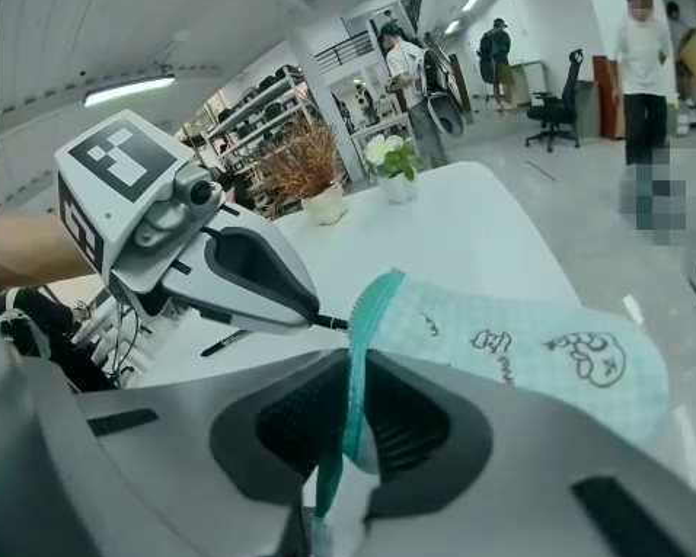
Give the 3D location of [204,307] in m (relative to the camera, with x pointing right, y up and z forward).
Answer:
(-0.088, -0.020, 0.125)

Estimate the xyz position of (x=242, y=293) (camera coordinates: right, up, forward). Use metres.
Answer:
(-0.068, -0.011, 0.137)

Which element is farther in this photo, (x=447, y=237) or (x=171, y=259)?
(x=447, y=237)

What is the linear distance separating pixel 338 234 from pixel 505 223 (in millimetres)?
317

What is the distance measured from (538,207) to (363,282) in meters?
1.733

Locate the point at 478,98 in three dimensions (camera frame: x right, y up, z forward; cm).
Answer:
(283.4, 382.1, 334.2)

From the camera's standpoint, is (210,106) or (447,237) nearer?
(447,237)

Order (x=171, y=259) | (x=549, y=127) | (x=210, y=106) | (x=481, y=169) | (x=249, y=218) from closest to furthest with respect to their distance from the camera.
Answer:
(x=171, y=259)
(x=249, y=218)
(x=481, y=169)
(x=549, y=127)
(x=210, y=106)

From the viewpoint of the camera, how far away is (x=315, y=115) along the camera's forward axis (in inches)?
108.49

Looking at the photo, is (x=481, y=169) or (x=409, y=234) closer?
(x=409, y=234)

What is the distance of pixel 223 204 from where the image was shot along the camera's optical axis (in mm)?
159

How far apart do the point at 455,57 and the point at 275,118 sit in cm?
375.0

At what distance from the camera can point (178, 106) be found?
2730 mm

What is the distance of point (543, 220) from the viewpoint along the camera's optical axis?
3.776ft

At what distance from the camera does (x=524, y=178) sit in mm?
1526

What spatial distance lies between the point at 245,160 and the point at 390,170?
4021 millimetres

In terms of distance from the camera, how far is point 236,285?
13.8cm

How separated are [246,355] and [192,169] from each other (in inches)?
10.40

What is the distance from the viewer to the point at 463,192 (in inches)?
14.93

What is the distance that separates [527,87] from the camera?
2074 mm

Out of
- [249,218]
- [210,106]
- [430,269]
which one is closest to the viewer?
[249,218]

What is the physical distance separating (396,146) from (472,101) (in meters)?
5.256

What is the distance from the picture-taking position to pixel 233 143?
3.313m
